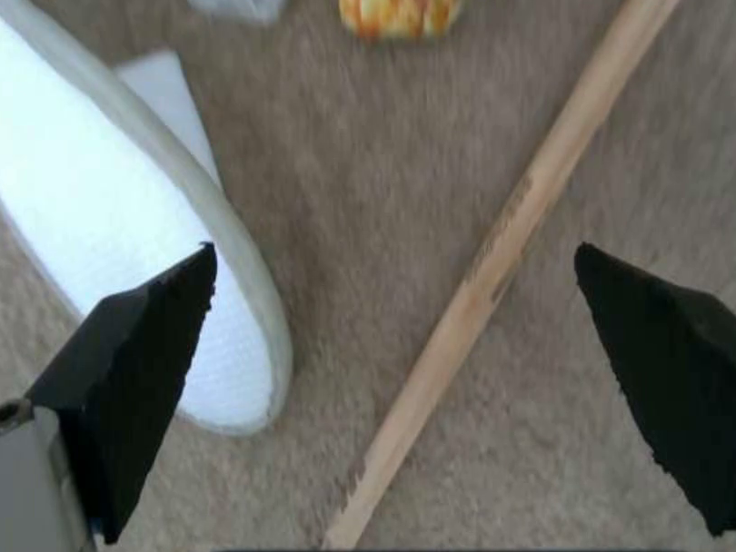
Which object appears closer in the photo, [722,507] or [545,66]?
[722,507]

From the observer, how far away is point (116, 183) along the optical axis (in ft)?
0.507

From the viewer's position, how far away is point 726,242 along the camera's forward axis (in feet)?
0.487

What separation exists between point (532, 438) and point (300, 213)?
0.375 feet

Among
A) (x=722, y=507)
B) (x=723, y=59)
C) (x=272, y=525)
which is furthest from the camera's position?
(x=272, y=525)

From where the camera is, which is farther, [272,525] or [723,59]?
[272,525]

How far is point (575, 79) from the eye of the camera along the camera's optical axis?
0.152 m

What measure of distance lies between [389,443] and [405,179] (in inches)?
3.06

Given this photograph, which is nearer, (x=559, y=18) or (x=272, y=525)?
(x=559, y=18)

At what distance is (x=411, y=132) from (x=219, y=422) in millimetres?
118

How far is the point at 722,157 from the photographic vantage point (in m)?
0.147

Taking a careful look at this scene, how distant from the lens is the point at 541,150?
0.150m

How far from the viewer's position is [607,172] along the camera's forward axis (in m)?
0.156

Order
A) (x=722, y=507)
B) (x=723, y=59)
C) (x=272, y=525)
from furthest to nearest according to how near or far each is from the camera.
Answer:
1. (x=272, y=525)
2. (x=723, y=59)
3. (x=722, y=507)

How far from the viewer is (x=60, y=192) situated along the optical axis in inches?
6.61

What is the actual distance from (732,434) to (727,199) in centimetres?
10.1

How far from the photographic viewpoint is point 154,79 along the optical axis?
0.634 ft

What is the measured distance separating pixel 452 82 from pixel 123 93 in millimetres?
119

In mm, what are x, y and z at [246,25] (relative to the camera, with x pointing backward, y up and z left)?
(-182, 80, 52)

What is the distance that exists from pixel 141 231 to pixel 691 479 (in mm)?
168

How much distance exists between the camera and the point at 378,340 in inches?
7.01

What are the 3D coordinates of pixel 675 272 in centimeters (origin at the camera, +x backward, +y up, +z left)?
(-15.3, 0.1, -10.8)

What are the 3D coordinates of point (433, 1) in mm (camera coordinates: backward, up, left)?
(-154, 74, -23)
